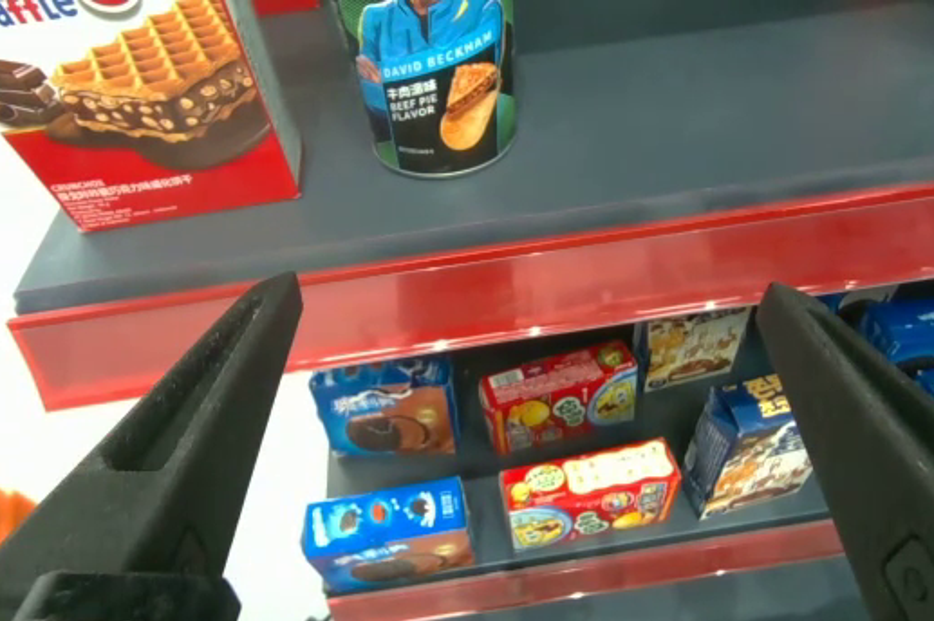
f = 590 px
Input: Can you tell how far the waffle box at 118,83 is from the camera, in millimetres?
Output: It's about 192 millimetres away.
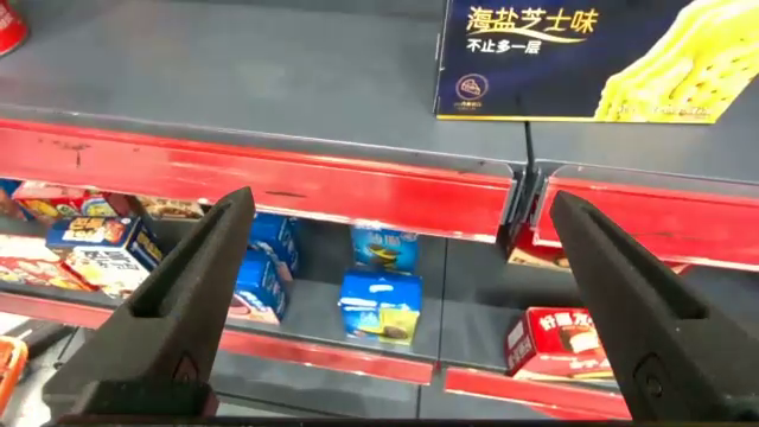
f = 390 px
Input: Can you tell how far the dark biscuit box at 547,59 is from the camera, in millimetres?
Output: It's about 197 millimetres away.
